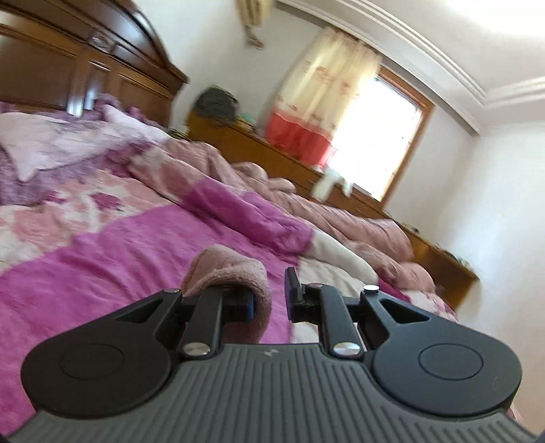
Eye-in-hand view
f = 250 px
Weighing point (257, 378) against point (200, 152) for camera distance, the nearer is point (257, 378).
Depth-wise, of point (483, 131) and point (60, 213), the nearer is point (60, 213).
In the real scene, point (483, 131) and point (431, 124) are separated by 0.78 meters, point to point.
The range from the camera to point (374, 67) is 2.41 meters.
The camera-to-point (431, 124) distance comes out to 2.57 meters.
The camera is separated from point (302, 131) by 2.55 meters.
